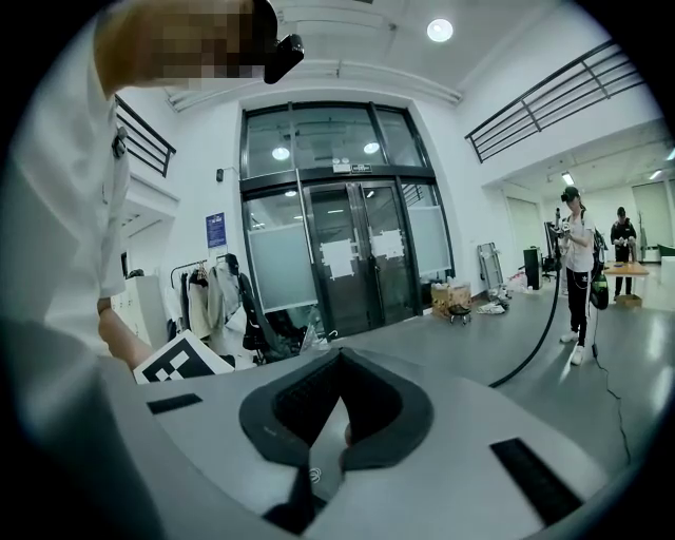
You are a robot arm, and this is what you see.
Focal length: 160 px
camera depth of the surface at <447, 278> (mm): 2459
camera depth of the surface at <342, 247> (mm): 2415
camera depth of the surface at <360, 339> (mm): 2285
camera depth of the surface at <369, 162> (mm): 2551
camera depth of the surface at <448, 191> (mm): 2467
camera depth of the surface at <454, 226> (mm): 2565
